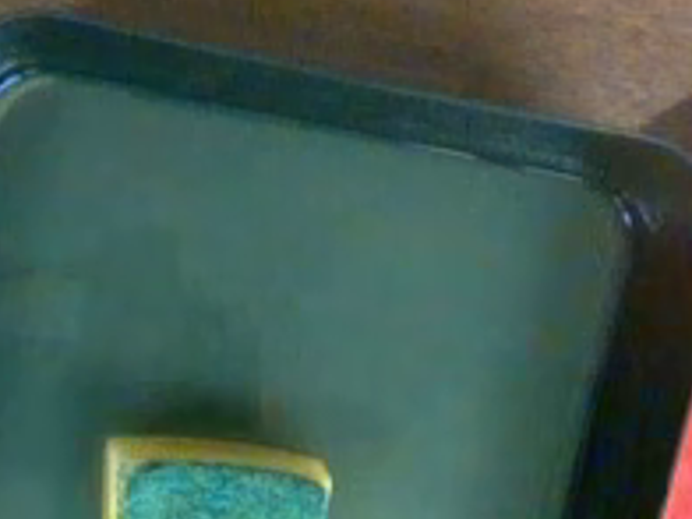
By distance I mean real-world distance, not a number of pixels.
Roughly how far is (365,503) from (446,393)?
36 mm

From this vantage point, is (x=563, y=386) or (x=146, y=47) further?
(x=563, y=386)

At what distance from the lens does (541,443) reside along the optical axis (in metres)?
0.322

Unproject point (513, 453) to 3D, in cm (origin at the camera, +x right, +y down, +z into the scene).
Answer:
(4.3, 5.2, 32.0)

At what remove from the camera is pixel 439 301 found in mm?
317

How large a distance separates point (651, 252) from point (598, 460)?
0.055 m

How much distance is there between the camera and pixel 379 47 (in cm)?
32.0

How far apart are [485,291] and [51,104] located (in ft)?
0.410

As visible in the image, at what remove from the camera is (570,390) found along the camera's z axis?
1.061 ft

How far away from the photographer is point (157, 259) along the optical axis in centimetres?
30.3

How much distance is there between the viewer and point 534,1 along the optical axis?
328 millimetres

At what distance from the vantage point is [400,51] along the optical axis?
321mm

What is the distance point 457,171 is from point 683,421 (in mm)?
83

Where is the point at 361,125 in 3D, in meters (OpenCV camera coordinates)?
(0.003, -0.034, 0.308)

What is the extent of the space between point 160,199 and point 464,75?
0.087 metres

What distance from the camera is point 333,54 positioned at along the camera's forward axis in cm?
31.8

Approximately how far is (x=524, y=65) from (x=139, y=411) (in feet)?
0.451

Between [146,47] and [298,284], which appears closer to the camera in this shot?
[146,47]

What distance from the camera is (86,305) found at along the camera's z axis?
30.0cm

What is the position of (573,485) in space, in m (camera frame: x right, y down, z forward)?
(0.058, 0.060, 0.321)
